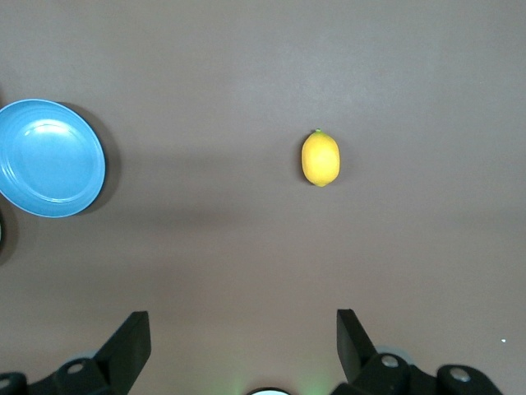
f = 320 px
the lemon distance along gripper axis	13.3 inches.
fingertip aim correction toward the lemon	3.9 inches to the right / 3.6 inches up.
